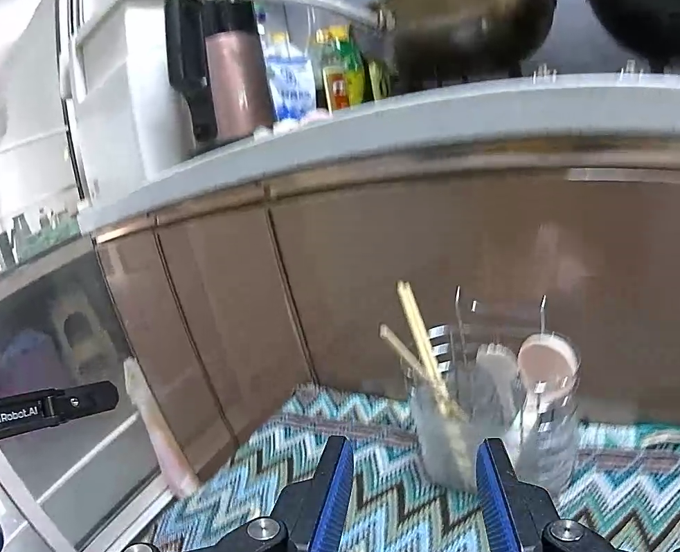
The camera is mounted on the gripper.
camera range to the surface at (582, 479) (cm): 31.2
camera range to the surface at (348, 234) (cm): 45.7
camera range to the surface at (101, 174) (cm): 69.8
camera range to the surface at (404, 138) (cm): 37.8
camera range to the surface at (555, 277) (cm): 35.3
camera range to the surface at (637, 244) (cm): 30.0
